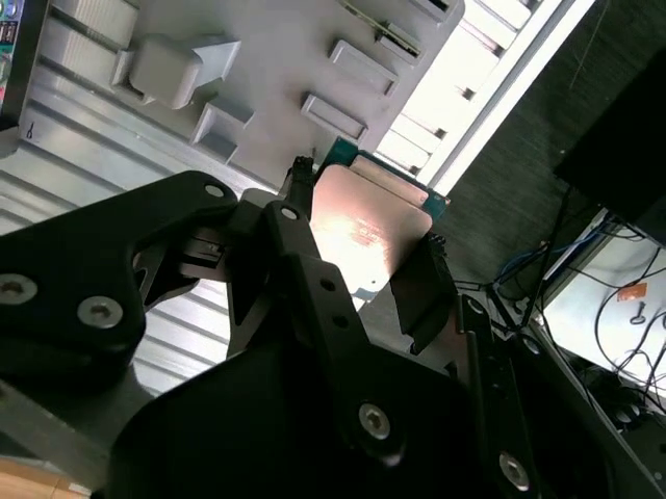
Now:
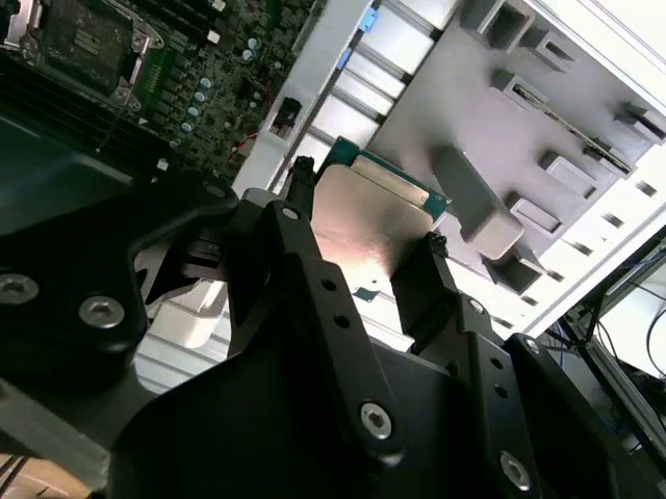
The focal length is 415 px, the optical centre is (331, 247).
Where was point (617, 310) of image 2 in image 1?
[561, 297]
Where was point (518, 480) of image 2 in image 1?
on the gripper
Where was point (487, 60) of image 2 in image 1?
out of view
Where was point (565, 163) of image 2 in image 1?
[351, 51]
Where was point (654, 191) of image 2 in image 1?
[472, 94]
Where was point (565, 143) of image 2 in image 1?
[352, 29]
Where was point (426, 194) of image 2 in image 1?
moved
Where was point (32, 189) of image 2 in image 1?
out of view
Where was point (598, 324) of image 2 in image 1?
[544, 314]
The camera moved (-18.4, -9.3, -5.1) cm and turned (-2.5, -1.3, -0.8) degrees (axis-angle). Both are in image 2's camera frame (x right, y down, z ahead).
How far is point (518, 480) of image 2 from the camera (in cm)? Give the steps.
Match in image 1: it moves with the camera, so can't triangulate
Estimated depth ≈ 6.4 cm
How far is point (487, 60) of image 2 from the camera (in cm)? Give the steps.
Match in image 1: out of view, so can't triangulate
Estimated depth ≈ 33.4 cm
